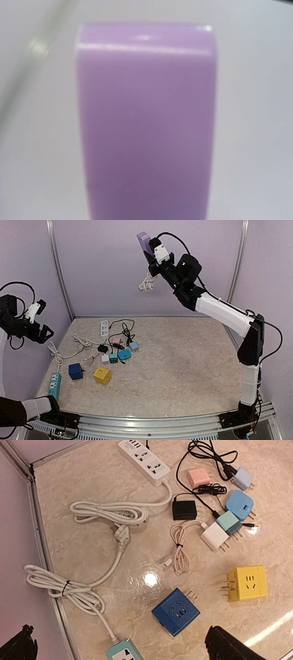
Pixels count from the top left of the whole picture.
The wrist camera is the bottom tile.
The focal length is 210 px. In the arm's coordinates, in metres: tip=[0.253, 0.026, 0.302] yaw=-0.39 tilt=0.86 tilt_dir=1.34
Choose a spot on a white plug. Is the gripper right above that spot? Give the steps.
White plug: pixel (121, 535)
Going straight down, the gripper lands at: (147, 624)
Error right in the picture ~ -0.041 m
Error up in the picture ~ 0.173 m
Picture right, in the arm's axes = (cos(yaw), sin(yaw)) = (cos(-0.39), sin(-0.39)) = (0.925, -0.380)
Picture up, in the arm's axes = (-sin(yaw), cos(yaw)) = (0.380, 0.925)
Move = error right * picture right + error up * picture up = -0.041 * (0.925, -0.380) + 0.173 * (0.380, 0.925) = (0.028, 0.176) m
Goal = tip + move = (0.253, 0.026) + (0.028, 0.176) = (0.281, 0.202) m
Length of the move = sqrt(0.028**2 + 0.176**2) = 0.178 m
Lined up (within 0.02 m)? 0.178 >= 0.02, so no
